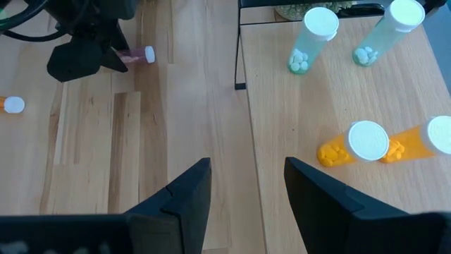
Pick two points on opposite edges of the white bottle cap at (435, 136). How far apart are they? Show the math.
Physical size ≈ 2.4 cm
Opposite edges: (435, 117), (435, 153)
Size in pixels = 153 − 117 = 36 px
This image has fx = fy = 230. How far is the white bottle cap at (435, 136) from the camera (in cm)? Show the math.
Distance from the camera = focal length × physical size ÷ size in pixels = 230 × 2.4 ÷ 36 = 15.3 cm
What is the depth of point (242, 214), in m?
0.328
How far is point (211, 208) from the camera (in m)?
0.330
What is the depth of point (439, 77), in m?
0.226
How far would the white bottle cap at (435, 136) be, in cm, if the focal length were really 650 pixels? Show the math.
Distance from the camera = focal length × physical size ÷ size in pixels = 650 × 2.4 ÷ 36 = 43.3 cm
